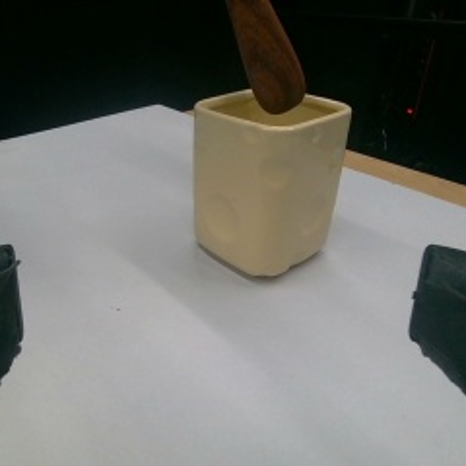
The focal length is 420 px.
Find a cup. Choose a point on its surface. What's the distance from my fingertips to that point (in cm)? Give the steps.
Where the fingertips would meet: at (213, 257), depth ≈ 11.2 cm
Cup: at (266, 183), depth ≈ 24.8 cm
Forward = object depth - fingertip depth = 24.8 - 11.2 = 13.6 cm
Right of the fingertips ≈ 4.2 cm
Down from the fingertips ≈ -3.5 cm
Straight-line distance = sqrt(forward^2 + right^2 + down^2) = sqrt(13.6^2 + 4.2^2 + (-3.5)^2) = 14.7 cm
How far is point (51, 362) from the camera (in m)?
0.235
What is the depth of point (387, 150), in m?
1.756
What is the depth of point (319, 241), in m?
0.304
